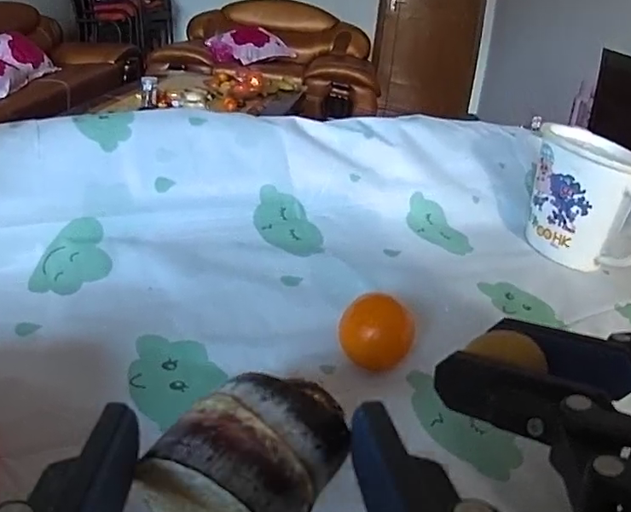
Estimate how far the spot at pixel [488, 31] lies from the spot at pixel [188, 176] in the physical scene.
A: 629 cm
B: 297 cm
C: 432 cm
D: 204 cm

C

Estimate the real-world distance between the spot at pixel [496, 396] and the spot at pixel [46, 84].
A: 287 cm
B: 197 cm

A

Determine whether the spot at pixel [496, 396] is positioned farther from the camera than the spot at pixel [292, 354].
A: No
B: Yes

A

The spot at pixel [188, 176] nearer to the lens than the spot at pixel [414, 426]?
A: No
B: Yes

A

